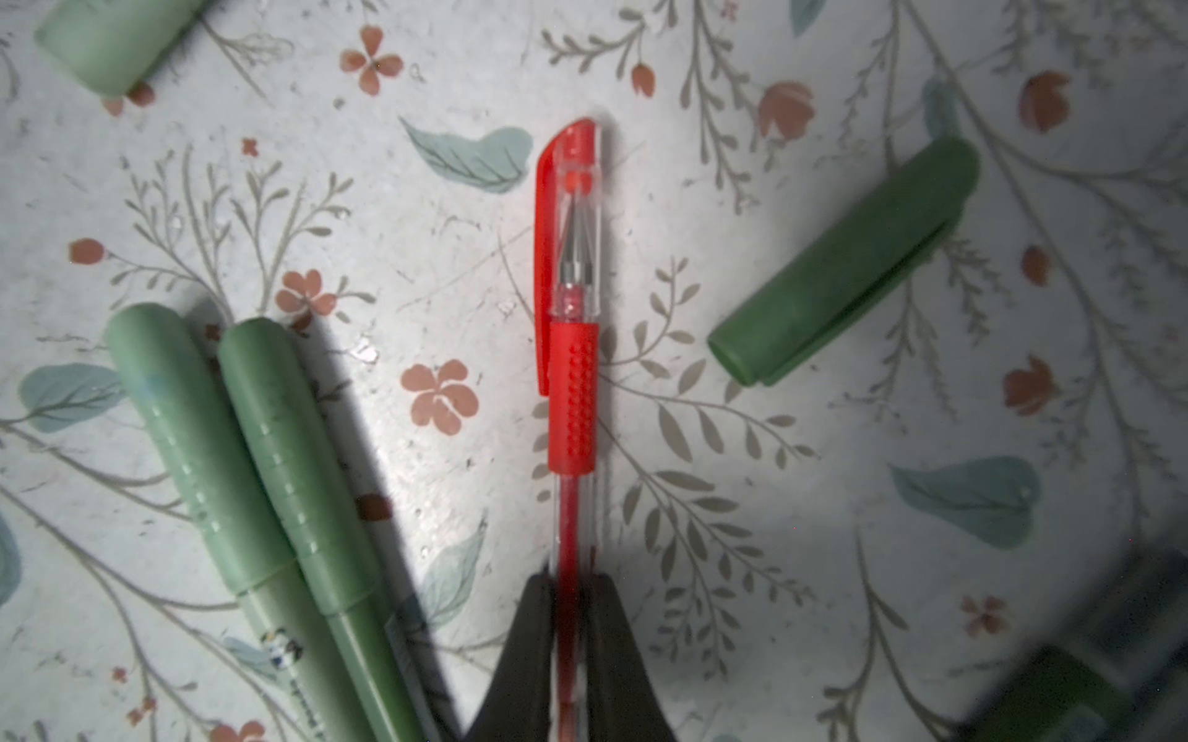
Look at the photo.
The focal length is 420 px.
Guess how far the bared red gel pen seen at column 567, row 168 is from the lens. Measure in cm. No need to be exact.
8 cm
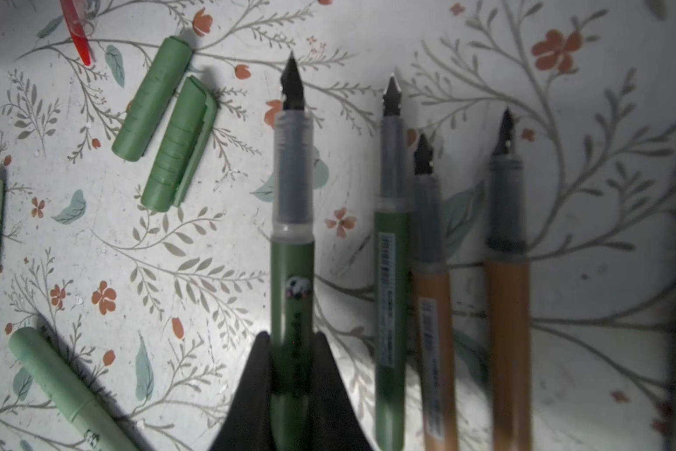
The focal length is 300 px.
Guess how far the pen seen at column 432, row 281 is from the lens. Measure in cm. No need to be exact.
10 cm
